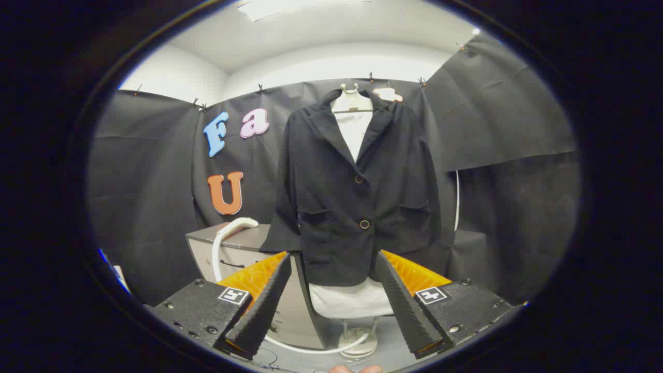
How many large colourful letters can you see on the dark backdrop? Three letters.
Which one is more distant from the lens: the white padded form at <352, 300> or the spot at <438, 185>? the spot at <438, 185>
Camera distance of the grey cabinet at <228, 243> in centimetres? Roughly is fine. 41 cm
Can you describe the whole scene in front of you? A black blazer is displayed on a white form with a stand, in a space lined with black cloth. Colourful letters are fixed to the backdrop on the left, above a grey cabinet with a white hose-like object on and beside it. My two gripper jaws, with orange parts and black-and-white markers, reach in from the lower left and right.
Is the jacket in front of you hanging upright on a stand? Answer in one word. Yes
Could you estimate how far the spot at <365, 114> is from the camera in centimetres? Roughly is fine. 44 cm
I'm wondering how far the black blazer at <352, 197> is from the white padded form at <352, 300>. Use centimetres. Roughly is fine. 32 cm
